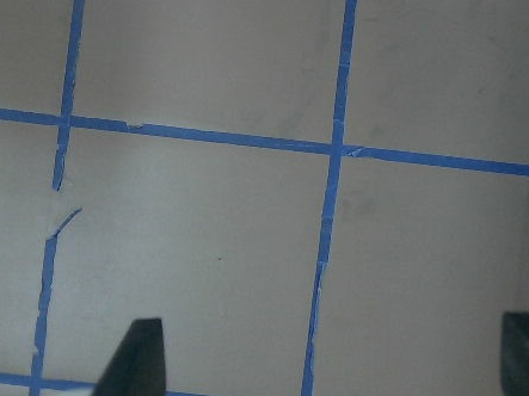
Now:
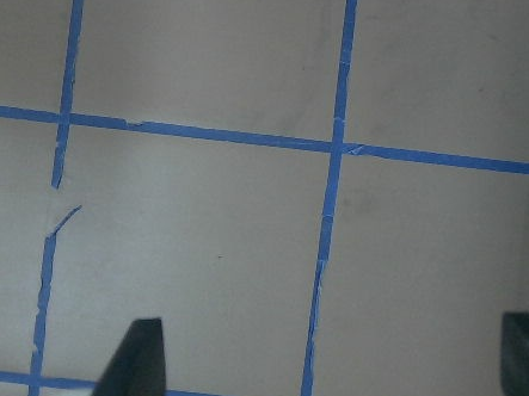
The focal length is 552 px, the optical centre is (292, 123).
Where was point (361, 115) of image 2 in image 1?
[360, 117]
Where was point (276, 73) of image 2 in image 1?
[276, 75]
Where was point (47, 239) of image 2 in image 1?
[47, 241]
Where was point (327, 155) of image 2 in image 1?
[327, 157]
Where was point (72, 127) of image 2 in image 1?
[72, 129]
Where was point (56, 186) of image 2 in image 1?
[57, 188]
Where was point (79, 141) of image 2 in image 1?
[79, 143]
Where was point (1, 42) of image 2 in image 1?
[2, 45]
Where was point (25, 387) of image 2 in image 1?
[26, 388]
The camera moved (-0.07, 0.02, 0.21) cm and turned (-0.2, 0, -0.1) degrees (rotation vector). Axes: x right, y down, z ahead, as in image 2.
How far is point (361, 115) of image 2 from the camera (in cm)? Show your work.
In image 1: (360, 117)
Lens distortion: small
With the camera's turn undone = (360, 117) rotated by (0.2, 0, 0.1) degrees = (360, 115)
Parallax in x = 360 - 361 = -1 px, too small to triangulate
Depth by eye: about 49.6 cm
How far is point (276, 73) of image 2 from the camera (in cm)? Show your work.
In image 1: (276, 75)
Lens distortion: small
With the camera's turn undone = (276, 75) rotated by (0.2, 0, 0.1) degrees = (276, 73)
Parallax in x = 276 - 276 = 0 px, too small to triangulate
Depth by eye: about 49.5 cm
